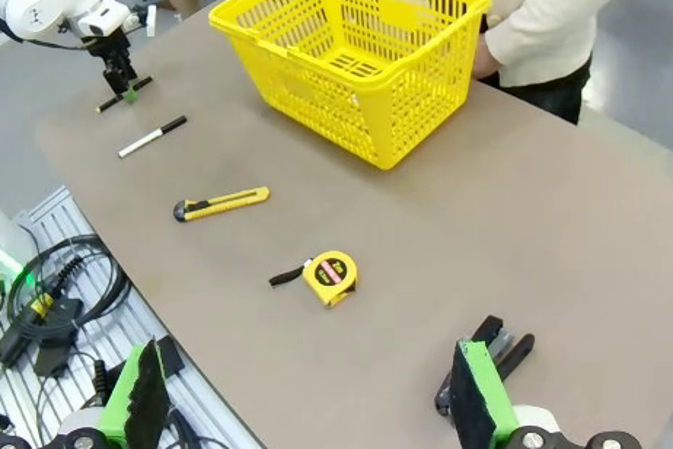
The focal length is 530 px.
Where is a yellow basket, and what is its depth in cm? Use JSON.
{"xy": [354, 44], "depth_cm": 91.1}
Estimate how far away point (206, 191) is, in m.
0.784
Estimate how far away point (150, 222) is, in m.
0.766
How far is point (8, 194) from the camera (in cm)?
241.1
